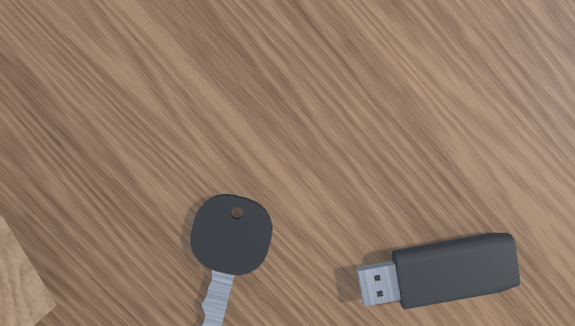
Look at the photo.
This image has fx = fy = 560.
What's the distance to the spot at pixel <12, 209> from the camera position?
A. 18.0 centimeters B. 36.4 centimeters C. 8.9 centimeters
A.
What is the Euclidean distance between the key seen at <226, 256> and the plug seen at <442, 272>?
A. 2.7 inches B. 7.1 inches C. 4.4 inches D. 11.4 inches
A.
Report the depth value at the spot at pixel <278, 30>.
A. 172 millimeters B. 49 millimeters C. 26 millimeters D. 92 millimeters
A.
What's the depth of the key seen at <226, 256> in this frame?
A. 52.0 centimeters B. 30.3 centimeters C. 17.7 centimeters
C.
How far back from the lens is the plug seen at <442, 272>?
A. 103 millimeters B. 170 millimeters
B.
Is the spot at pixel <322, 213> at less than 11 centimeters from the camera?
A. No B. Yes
A.
